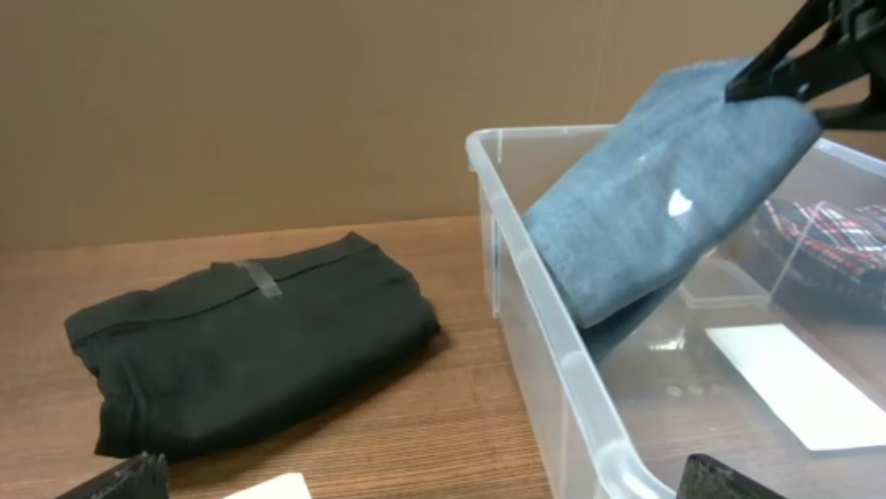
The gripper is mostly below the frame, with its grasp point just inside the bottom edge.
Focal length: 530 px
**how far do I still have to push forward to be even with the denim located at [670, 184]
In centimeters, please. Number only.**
21.9

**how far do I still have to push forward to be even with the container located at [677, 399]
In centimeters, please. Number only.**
21.4

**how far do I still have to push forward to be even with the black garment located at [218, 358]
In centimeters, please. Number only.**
21.8

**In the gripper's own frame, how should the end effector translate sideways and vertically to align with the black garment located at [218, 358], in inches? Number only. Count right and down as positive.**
[-5.4, 4.6]

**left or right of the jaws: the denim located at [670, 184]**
right

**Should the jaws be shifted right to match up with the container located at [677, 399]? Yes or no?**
Yes

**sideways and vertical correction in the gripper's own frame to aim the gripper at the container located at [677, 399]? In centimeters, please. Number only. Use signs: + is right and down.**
[16.7, 14.6]

